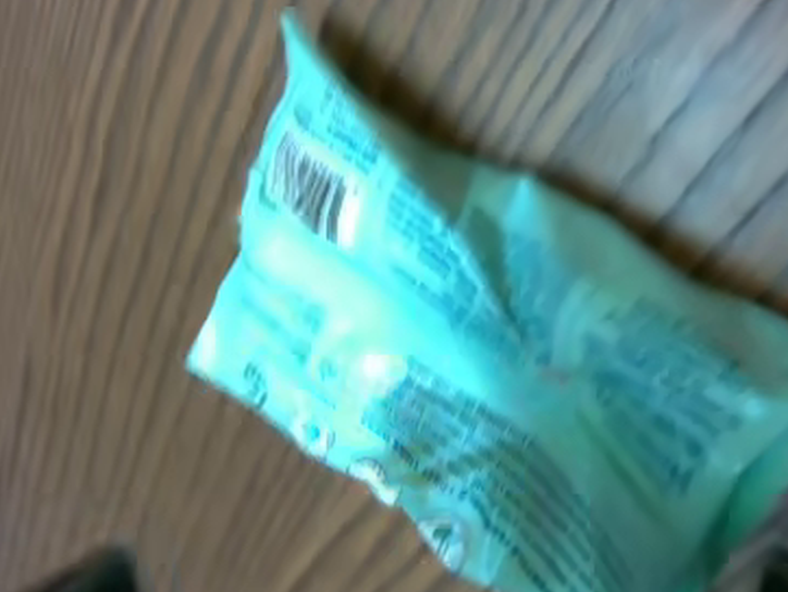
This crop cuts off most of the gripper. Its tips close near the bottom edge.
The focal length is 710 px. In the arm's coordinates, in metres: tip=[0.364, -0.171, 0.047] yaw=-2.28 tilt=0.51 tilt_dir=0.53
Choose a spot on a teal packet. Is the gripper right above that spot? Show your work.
Teal packet: pixel (569, 403)
Going straight down, the gripper lands at: (490, 531)
Error right in the image ≈ 0.007 m
Error up in the image ≈ 0.016 m
Image right, in the arm's axes = (cos(yaw), sin(yaw)) = (cos(-2.28), sin(-2.28)) = (-0.651, -0.759)
Image up, in the arm's axes = (-sin(yaw), cos(yaw)) = (0.759, -0.651)
Move = error right × image right + error up × image up = 0.007 × (-0.651, -0.759) + 0.016 × (0.759, -0.651) = (0.008, -0.016) m
Target = tip + move = (0.364, -0.171) + (0.008, -0.016) = (0.372, -0.187) m
Distance to move = √(0.008² + (-0.016)²) = 0.018 m
Lined up (within 0.02 m)? 0.018 < 0.02, so yes
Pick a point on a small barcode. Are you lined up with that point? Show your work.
Small barcode: pixel (308, 183)
Going straight down, the gripper lands at: (490, 531)
Error right in the image ≈ -0.042 m
Error up in the image ≈ 0.049 m
Image right, in the arm's axes = (cos(yaw), sin(yaw)) = (cos(-2.28), sin(-2.28)) = (-0.651, -0.759)
Image up, in the arm's axes = (-sin(yaw), cos(yaw)) = (0.759, -0.651)
Move = error right × image right + error up × image up = -0.042 × (-0.651, -0.759) + 0.049 × (0.759, -0.651) = (0.065, 0.000) m
Target = tip + move = (0.364, -0.171) + (0.065, 0.000) = (0.429, -0.171) m
Distance to move = √(0.065² + 0.000²) = 0.065 m
Lined up (within 0.02 m)? 0.065 ≥ 0.02, so no
